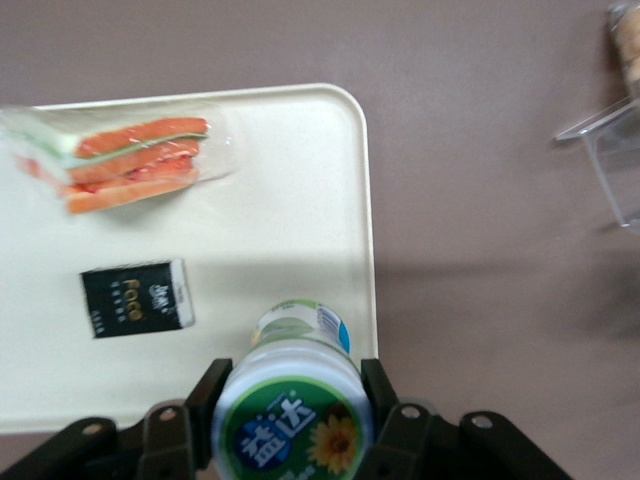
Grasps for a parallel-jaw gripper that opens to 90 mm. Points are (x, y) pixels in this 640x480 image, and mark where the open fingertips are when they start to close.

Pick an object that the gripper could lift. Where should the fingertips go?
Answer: [[136, 248], [152, 338]]

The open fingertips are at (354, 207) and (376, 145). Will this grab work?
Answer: No

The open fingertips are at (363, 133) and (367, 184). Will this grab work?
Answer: No

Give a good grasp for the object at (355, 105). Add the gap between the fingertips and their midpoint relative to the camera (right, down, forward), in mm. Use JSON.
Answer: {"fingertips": [[346, 203], [385, 181]], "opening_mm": 35, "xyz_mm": [33, -38, 301]}

